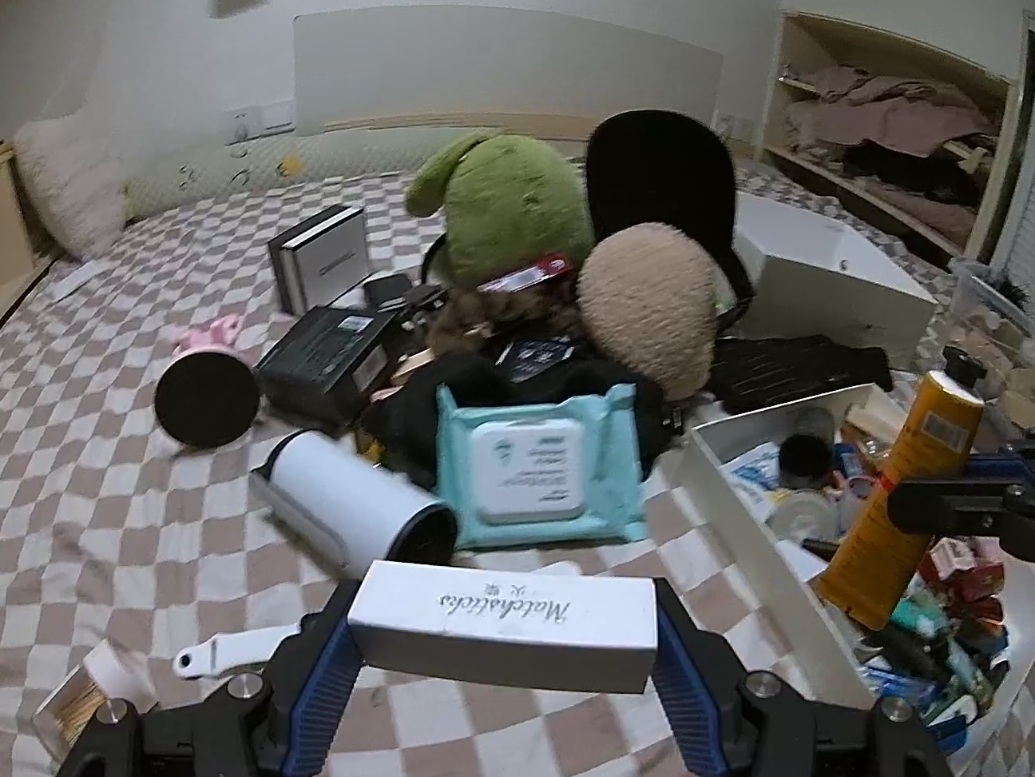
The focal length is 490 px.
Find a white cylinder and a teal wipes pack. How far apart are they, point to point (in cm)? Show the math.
White cylinder: pixel (359, 514), depth: about 26.4 cm
Teal wipes pack: pixel (524, 474), depth: about 30.7 cm
Gap in the image plane: about 9.6 cm
Depth gap = 30.7 - 26.4 = 4.3 cm
Distance = sqrt(gap in the image plane^2 + depth gap^2) = sqrt(9.6^2 + 4.3^2) = 10.5 cm
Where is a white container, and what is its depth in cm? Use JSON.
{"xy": [816, 272], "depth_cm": 42.8}
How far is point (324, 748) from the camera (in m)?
0.08
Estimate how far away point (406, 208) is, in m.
0.45
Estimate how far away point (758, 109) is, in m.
1.12
